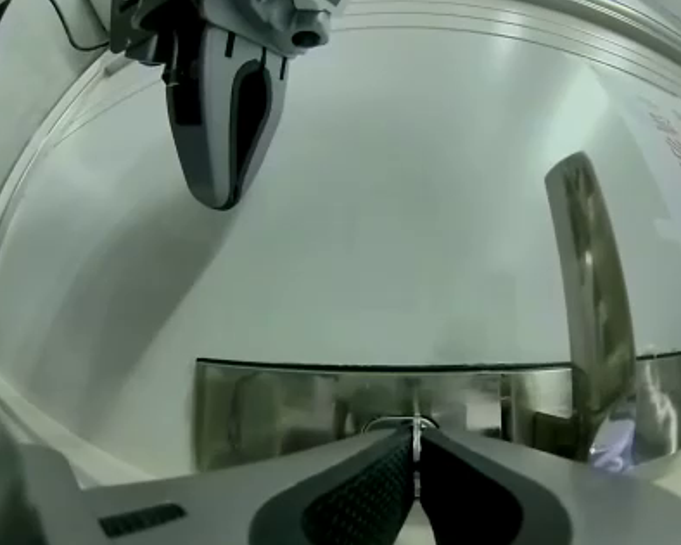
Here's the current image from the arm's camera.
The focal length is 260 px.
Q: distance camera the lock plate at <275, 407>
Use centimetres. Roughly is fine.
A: Estimated at 13 centimetres.
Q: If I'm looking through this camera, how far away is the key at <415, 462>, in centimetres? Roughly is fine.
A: It's 8 centimetres away.
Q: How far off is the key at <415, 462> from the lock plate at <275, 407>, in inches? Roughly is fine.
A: It comes to 3 inches.
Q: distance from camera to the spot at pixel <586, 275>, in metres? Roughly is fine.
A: That's 0.07 metres.
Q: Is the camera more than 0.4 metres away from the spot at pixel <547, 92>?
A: No
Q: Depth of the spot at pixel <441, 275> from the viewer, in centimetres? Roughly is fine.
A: 14 centimetres or so.
